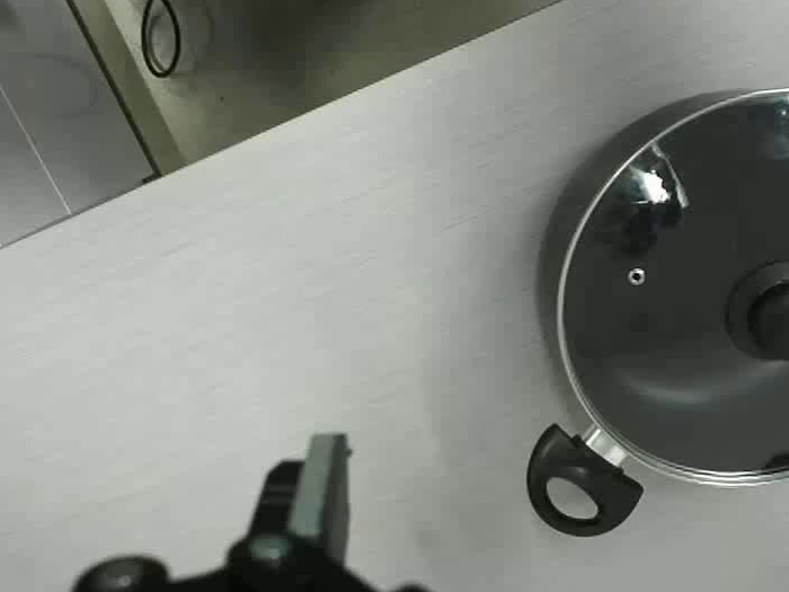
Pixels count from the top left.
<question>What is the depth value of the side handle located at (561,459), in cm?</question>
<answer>That's 55.6 cm.</answer>
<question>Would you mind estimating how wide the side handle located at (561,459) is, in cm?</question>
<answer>Around 8.1 cm across.</answer>
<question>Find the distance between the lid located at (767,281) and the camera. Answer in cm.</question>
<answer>Somewhere near 48.4 cm.</answer>
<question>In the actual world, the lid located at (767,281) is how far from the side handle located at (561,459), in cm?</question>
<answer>17.1 cm</answer>
